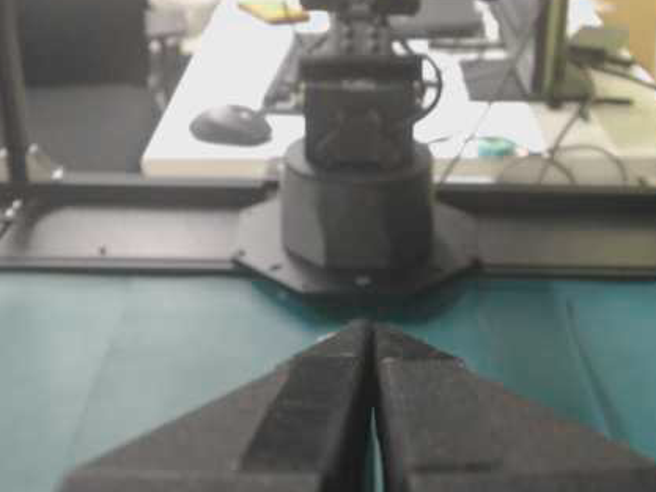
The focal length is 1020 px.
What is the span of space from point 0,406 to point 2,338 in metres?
0.086

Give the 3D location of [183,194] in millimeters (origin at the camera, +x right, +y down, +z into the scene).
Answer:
(-134, -48, 957)

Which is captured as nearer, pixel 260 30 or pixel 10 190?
pixel 10 190

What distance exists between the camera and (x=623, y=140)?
132.1 centimetres

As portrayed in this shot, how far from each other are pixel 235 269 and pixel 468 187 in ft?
0.853

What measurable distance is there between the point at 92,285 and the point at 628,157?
29.13 inches

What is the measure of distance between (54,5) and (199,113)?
623 mm

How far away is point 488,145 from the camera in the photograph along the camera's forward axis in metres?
1.275

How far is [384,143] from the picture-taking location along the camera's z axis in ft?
2.338

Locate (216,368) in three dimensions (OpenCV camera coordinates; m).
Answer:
(-0.077, 0.084, 0.704)

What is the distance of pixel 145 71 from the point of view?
1875 mm

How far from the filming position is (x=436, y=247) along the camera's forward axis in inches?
32.48

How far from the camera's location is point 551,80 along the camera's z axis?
1493 millimetres

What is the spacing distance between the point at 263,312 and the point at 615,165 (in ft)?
2.091

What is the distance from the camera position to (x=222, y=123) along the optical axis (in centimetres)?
126.3

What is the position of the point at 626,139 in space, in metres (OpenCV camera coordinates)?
(0.390, -0.140, 1.328)

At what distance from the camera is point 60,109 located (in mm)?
1752

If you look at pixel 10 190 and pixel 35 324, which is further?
pixel 10 190

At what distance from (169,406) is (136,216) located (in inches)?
12.19

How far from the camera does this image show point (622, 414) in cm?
65.3

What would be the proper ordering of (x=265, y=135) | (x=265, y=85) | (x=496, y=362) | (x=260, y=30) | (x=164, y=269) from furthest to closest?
(x=260, y=30) > (x=265, y=85) > (x=265, y=135) > (x=164, y=269) > (x=496, y=362)

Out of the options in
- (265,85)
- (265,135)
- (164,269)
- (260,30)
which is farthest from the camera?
(260,30)
